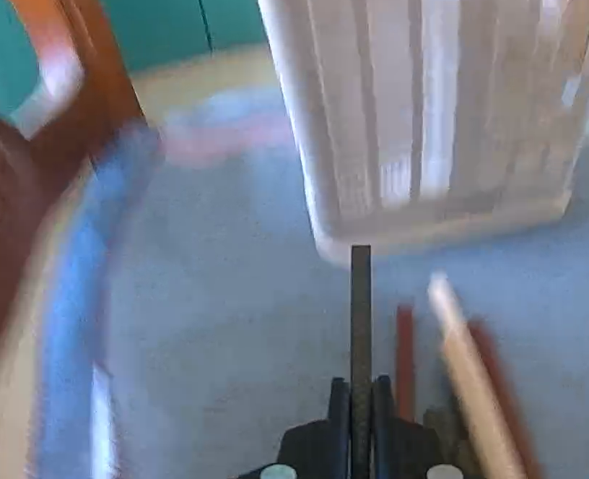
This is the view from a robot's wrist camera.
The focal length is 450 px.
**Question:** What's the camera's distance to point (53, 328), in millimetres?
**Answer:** 180

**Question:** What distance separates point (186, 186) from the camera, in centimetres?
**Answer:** 24.5

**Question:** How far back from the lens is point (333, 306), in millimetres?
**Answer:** 191

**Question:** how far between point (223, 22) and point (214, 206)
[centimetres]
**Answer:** 131.7

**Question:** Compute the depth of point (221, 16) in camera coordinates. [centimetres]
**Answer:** 132.0

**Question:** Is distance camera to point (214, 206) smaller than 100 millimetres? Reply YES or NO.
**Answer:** NO

